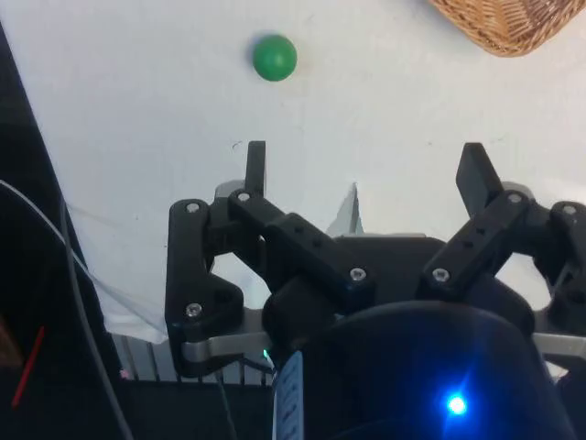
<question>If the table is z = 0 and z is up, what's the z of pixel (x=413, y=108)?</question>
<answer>0.0 inches</answer>
